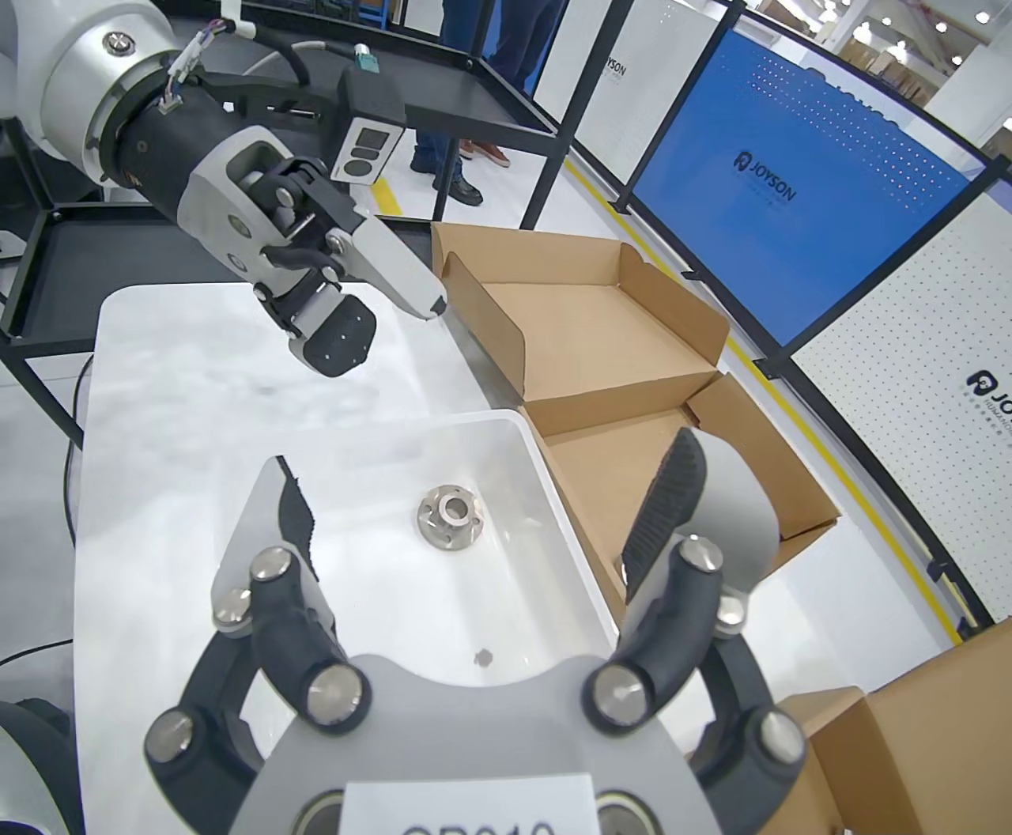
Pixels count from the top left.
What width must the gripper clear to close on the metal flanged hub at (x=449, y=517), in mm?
My estimate is 51 millimetres.

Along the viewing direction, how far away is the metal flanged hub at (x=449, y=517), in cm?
Its depth is about 31.7 centimetres.

